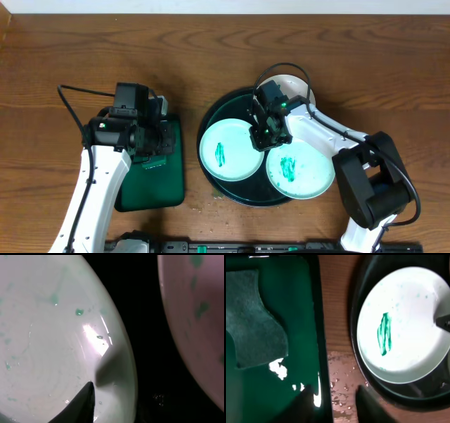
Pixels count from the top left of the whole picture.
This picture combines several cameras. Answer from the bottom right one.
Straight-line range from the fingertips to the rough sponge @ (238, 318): 15.4 cm.
